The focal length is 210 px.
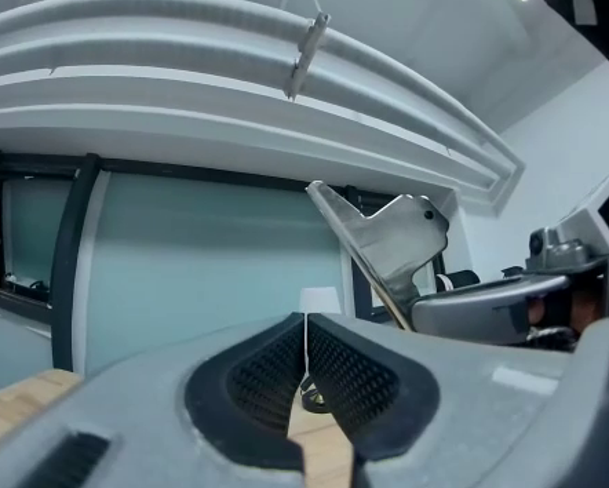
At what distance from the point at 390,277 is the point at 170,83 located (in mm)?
1171

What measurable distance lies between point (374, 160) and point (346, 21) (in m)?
1.416

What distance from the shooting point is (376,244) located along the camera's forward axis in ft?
0.523

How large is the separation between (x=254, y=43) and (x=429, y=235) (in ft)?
3.301

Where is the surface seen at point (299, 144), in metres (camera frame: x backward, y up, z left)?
(-1.039, 0.539, 0.027)

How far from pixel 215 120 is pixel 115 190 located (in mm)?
723

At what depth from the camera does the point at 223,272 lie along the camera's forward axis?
1.096 meters

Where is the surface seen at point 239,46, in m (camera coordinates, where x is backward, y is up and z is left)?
(-0.598, 0.794, 0.274)

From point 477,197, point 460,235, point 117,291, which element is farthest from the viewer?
point 477,197

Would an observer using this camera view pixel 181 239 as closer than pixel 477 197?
Yes

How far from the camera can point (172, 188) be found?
3.481 ft

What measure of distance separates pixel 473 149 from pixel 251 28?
174.6 cm

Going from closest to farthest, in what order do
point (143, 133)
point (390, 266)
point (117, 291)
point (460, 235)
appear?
1. point (390, 266)
2. point (143, 133)
3. point (117, 291)
4. point (460, 235)

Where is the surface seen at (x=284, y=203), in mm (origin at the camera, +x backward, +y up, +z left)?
(-1310, 260, 129)

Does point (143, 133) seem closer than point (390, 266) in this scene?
No

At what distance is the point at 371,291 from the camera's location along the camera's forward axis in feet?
4.411

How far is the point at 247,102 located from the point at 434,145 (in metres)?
1.371

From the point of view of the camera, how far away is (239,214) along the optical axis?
1186 mm

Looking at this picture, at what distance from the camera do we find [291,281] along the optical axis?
1229mm

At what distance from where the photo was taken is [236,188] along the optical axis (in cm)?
120.7

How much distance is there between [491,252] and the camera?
1.585m

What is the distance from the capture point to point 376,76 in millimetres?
774

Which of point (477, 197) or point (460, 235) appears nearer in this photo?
point (460, 235)
